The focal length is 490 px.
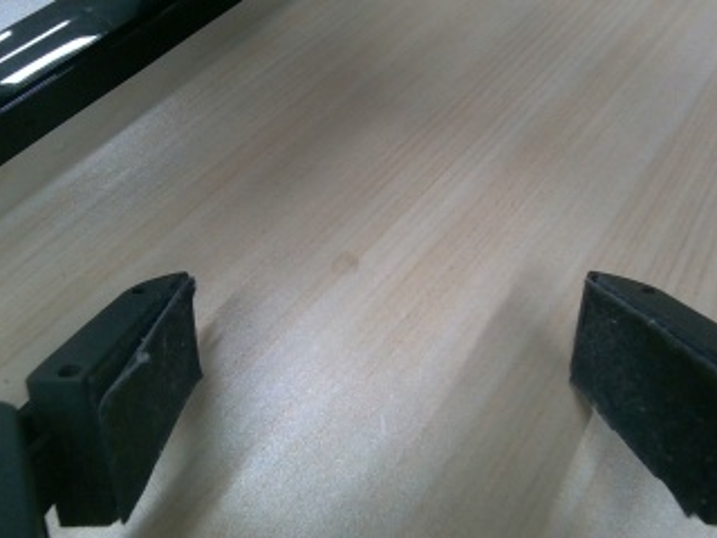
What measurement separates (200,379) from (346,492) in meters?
0.037

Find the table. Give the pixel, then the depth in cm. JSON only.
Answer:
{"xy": [447, 169], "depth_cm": 13.2}

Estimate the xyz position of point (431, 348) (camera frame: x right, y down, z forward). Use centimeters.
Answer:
(1.6, 1.7, 10.7)

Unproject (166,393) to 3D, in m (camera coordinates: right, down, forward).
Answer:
(-0.032, 0.020, 0.079)

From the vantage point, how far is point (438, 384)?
10.4cm

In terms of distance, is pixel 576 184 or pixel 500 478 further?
pixel 576 184

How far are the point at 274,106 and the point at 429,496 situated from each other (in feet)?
0.361

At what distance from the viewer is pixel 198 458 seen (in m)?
0.094

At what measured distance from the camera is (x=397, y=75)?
0.492 ft

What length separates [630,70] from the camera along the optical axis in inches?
6.06

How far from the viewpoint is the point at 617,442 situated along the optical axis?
0.325 feet

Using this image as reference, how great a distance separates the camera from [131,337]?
7.0cm

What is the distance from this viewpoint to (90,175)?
0.127m

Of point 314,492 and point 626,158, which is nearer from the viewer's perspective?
point 314,492

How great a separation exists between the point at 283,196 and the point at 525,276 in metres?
0.063

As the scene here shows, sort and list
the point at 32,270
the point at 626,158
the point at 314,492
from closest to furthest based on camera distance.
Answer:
the point at 314,492 → the point at 32,270 → the point at 626,158

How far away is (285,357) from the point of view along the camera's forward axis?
4.14 inches

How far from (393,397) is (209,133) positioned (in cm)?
8.9
